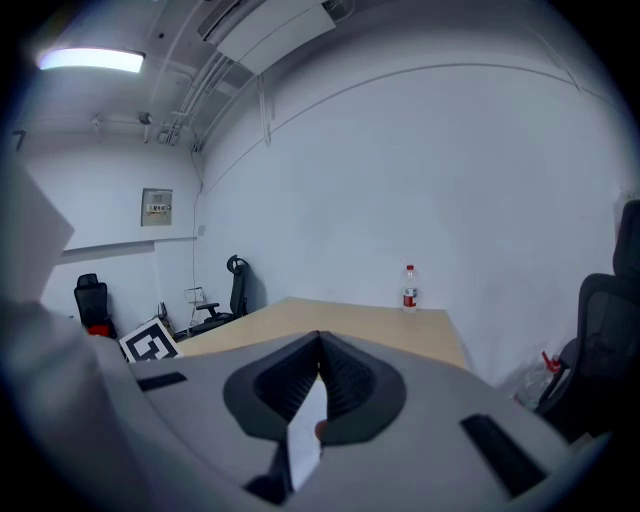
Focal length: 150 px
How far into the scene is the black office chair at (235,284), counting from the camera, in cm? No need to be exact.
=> I'd estimate 126 centimeters.
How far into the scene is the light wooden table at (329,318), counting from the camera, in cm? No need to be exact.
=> I'd estimate 71 centimeters.
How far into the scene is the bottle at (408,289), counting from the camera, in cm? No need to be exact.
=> I'd estimate 63 centimeters.
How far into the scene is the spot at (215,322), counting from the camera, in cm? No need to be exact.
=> I'd estimate 97 centimeters.
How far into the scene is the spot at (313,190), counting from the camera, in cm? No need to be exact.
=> I'd estimate 88 centimeters.
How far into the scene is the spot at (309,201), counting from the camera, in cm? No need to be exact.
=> I'd estimate 91 centimeters.
